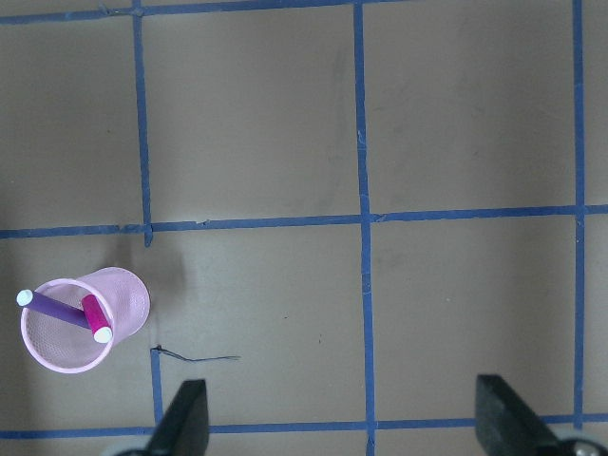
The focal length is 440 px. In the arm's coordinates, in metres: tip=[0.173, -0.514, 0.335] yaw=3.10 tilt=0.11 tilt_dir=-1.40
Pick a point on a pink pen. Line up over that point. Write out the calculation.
Pink pen: pixel (100, 327)
Spot straight below the gripper: (325, 278)
Gap right in the picture ≈ -0.204 m
Gap up in the picture ≈ -0.028 m
Picture right, in the arm's axes = (cos(yaw), sin(yaw)) = (cos(3.10), sin(3.10)) = (-0.999, 0.042)
Picture up, in the arm's axes = (-sin(yaw), cos(yaw)) = (-0.042, -0.999)
Move = gap right × picture right + gap up × picture up = -0.204 × (-0.999, 0.042) + (-0.028) × (-0.042, -0.999) = (0.205, 0.019) m
Goal = tip + move = (0.173, -0.514) + (0.205, 0.019) = (0.378, -0.495) m
Distance to move = √(0.205² + 0.019²) = 0.206 m
Lined up already (within 0.02 m)? 0.206 ≥ 0.02, so no
